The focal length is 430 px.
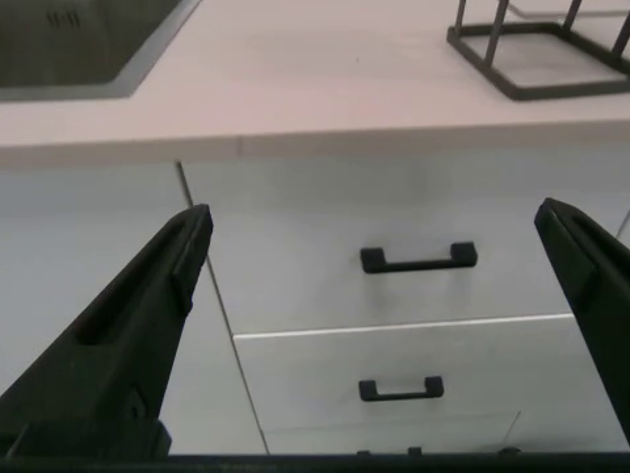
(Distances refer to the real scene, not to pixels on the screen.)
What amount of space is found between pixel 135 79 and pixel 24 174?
0.353ft

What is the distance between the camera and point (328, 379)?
49.8 centimetres

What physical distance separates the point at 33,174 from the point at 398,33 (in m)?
0.344

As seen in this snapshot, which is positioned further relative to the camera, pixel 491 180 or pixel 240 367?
pixel 240 367

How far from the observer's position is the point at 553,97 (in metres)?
0.303

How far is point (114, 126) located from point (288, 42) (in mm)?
198

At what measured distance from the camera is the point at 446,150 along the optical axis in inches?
11.57

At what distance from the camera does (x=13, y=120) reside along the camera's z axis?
30.1cm

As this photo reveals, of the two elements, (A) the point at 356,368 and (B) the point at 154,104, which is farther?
(A) the point at 356,368

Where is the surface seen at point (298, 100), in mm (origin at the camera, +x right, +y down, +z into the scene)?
(-11, -98, 314)

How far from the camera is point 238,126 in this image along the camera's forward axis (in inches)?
11.26

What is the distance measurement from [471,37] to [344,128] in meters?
0.220

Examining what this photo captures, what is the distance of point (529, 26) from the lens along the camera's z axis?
0.415 metres

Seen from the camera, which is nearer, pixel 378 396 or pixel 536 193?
pixel 536 193

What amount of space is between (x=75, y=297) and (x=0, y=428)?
0.366 metres

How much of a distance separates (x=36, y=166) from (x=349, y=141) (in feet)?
0.661

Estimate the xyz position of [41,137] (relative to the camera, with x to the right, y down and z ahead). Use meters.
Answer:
(-0.171, -0.062, 0.282)

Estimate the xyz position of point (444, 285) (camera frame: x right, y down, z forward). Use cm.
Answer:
(12.3, 4.7, 40.1)

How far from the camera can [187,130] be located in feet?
0.938

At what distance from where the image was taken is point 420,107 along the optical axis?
0.300 m

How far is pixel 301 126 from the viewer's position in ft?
0.930
